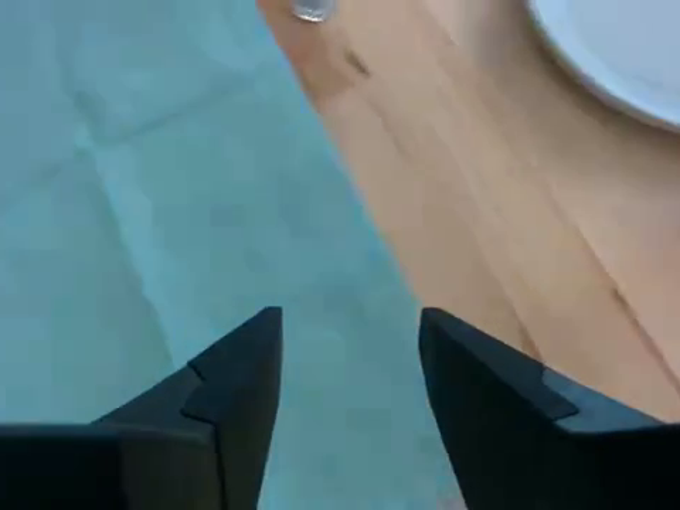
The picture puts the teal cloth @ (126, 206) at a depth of 251 mm.
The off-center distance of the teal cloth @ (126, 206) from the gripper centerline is 119 mm left.
